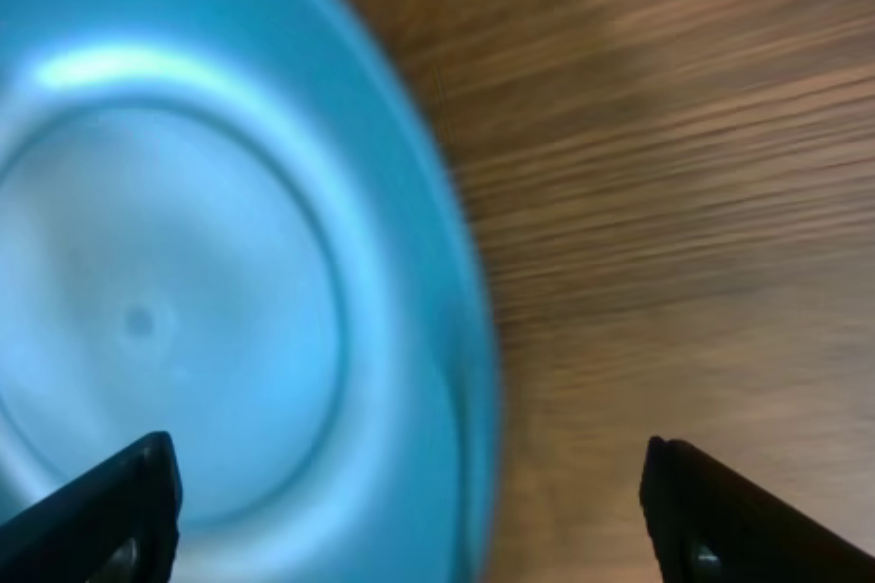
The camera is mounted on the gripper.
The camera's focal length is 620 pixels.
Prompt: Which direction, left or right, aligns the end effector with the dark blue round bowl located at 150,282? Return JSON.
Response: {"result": "left"}

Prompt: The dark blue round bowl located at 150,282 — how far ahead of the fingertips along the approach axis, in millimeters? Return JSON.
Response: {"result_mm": 72}

